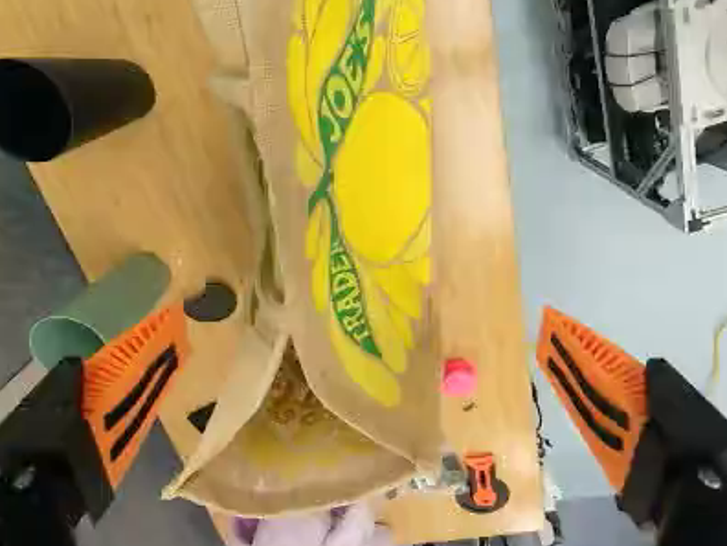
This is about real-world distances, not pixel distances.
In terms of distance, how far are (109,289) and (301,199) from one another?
1.169ft

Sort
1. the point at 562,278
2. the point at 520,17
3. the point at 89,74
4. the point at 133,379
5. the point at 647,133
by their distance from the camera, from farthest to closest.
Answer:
the point at 562,278
the point at 520,17
the point at 647,133
the point at 89,74
the point at 133,379

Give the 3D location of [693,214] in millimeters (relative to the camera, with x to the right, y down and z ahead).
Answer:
(529, -95, 695)

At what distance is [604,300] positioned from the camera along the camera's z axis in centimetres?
139.7

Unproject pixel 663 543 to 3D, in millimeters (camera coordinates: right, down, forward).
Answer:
(63, 56, 98)

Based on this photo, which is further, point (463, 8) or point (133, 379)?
point (463, 8)

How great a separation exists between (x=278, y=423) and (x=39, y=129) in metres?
0.368

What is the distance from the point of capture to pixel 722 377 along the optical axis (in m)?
1.520

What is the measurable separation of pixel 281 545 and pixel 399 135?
1.887 ft

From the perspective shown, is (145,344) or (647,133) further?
(647,133)

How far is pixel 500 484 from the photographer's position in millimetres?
785

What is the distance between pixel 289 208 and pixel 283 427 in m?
0.243

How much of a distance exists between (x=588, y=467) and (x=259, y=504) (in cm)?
175.6

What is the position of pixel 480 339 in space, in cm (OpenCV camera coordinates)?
(16.8, 9.3, 65.2)

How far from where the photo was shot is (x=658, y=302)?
54.83 inches

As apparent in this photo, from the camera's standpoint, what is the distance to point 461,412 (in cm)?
72.0

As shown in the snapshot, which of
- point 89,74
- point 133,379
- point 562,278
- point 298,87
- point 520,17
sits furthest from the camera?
point 562,278

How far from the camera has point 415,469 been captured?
30.0 centimetres

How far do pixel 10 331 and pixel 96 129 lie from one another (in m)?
0.314

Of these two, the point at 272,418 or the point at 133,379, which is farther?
the point at 272,418

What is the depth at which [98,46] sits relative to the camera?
479 mm

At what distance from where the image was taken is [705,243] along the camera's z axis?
4.239ft

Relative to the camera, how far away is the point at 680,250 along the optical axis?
4.287 ft
